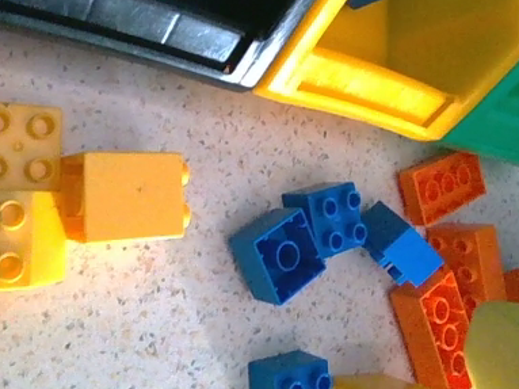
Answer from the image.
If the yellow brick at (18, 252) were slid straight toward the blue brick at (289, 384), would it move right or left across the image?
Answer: right
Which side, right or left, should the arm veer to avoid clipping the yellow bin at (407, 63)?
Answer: left
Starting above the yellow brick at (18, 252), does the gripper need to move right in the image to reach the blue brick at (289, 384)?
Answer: yes
